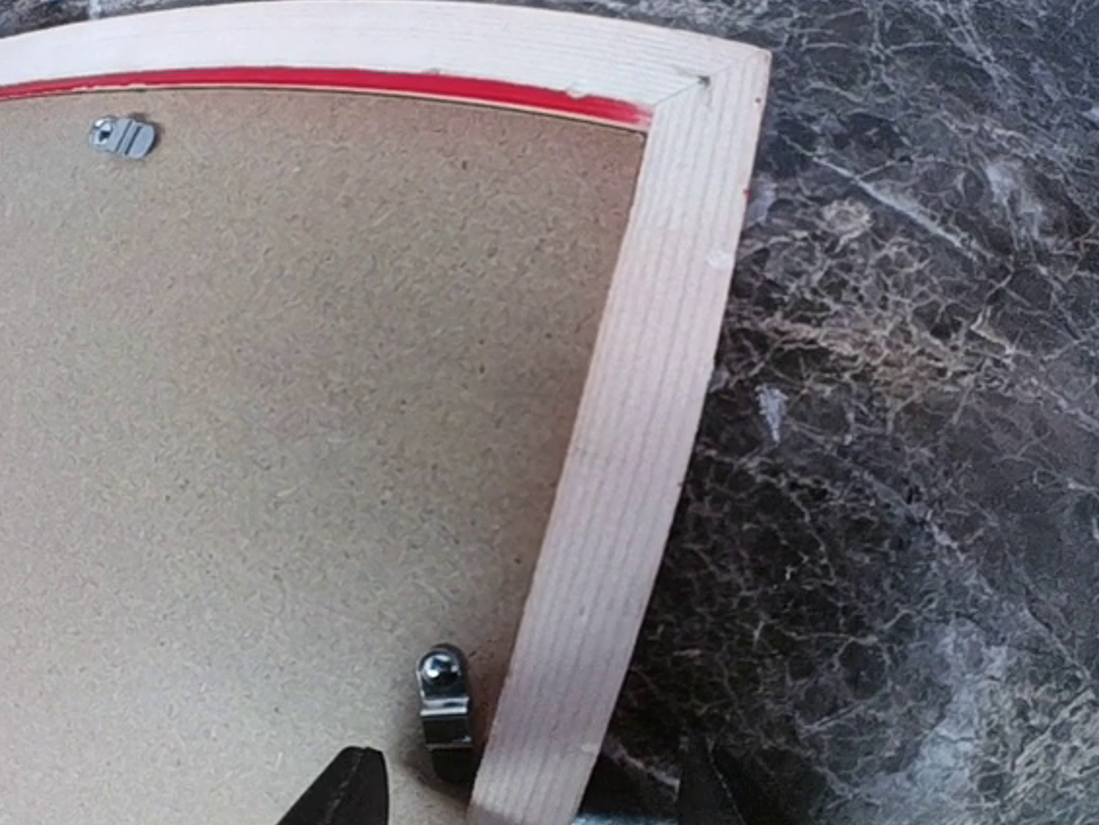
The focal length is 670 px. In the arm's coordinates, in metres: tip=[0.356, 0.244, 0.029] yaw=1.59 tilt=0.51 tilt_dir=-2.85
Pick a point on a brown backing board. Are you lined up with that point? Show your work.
Brown backing board: pixel (257, 372)
Spot straight below the gripper: (538, 765)
Error right in the image ~ -0.050 m
Error up in the image ~ 0.065 m
Image right, in the arm's axes = (cos(yaw), sin(yaw)) = (cos(1.59), sin(1.59)) = (-0.019, 1.000)
Image up, in the arm's axes = (-sin(yaw), cos(yaw)) = (-1.000, -0.019)
Move = error right * image right + error up * image up = -0.050 * (-0.019, 1.000) + 0.065 * (-1.000, -0.019) = (-0.064, -0.051) m
Target = tip + move = (0.356, 0.244) + (-0.064, -0.051) = (0.292, 0.193) m
Length of the move = sqrt((-0.064)**2 + (-0.051)**2) = 0.082 m
Lined up (within 0.02 m)? 0.082 >= 0.02, so no
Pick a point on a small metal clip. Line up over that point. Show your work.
Small metal clip: pixel (442, 668)
Spot straight below the gripper: (538, 765)
Error right in the image ~ -0.016 m
Error up in the image ~ 0.015 m
Image right, in the arm's axes = (cos(yaw), sin(yaw)) = (cos(1.59), sin(1.59)) = (-0.019, 1.000)
Image up, in the arm's axes = (-sin(yaw), cos(yaw)) = (-1.000, -0.019)
Move = error right * image right + error up * image up = -0.016 * (-0.019, 1.000) + 0.015 * (-1.000, -0.019) = (-0.015, -0.016) m
Target = tip + move = (0.356, 0.244) + (-0.015, -0.016) = (0.341, 0.228) m
Length of the move = sqrt((-0.015)**2 + (-0.016)**2) = 0.022 m
Lined up to begin with (within 0.02 m)? 0.022 >= 0.02, so no
